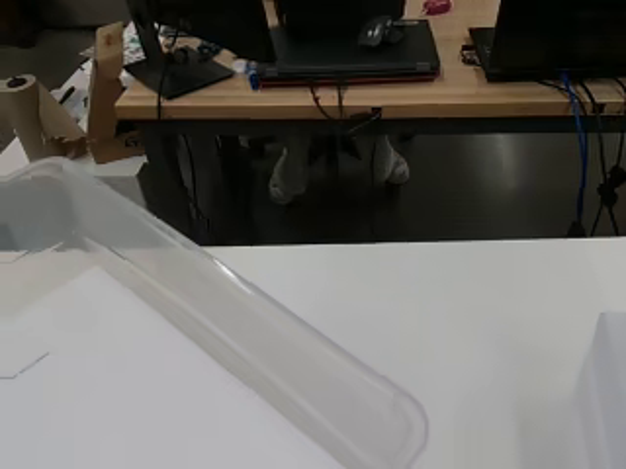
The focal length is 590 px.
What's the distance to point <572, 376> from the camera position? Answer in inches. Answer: 21.7 inches from the camera.
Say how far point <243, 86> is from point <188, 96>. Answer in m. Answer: Straight line: 0.111 metres.
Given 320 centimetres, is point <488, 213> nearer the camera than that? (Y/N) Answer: Y
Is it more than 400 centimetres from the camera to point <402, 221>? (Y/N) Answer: N
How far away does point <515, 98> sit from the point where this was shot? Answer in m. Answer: Looks like 1.096 metres.
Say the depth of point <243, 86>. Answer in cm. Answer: The depth is 120.7 centimetres.
